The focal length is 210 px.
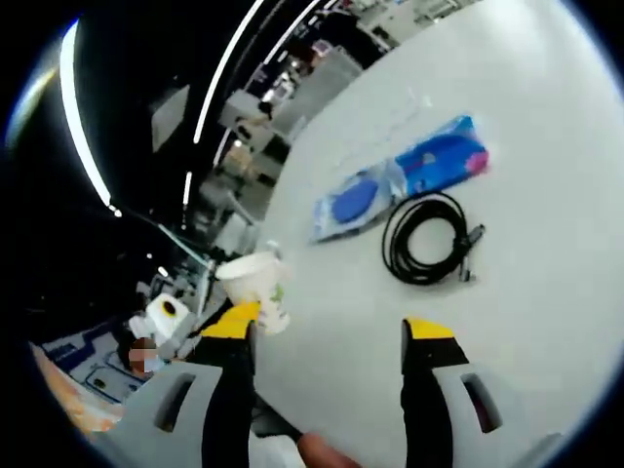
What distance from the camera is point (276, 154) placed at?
335.2 centimetres

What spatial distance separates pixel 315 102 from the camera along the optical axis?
39.12 inches

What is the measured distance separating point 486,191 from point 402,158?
125mm

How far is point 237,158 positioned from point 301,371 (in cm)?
438.3

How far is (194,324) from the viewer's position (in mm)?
219

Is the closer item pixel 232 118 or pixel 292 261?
pixel 292 261

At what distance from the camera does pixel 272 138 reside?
3.08m

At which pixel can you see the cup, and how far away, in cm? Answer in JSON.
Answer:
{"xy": [255, 288], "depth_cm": 18.6}

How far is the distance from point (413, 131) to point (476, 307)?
0.30 m

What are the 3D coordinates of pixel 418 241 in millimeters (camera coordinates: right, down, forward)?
(114, 17, 232)

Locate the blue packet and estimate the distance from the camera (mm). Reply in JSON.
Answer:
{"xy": [390, 185], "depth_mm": 270}

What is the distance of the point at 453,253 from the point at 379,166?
0.22 meters

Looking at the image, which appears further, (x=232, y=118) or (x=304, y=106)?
(x=232, y=118)

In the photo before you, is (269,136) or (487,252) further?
(269,136)

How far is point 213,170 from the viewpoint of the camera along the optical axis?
3927 mm

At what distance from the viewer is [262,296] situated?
191mm

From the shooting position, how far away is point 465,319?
145 millimetres

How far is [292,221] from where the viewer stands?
1.918ft

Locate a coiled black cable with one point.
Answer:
(424, 239)

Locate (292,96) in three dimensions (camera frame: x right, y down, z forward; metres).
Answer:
(-0.535, -2.189, 2.916)
